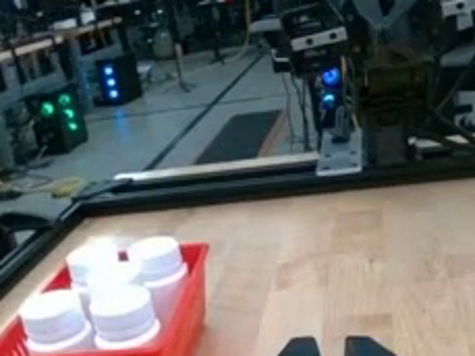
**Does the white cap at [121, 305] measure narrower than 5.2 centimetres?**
yes

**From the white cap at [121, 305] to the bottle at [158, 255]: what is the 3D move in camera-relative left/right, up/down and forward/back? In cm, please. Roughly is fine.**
right: 1, then up: 3, then forward: 7

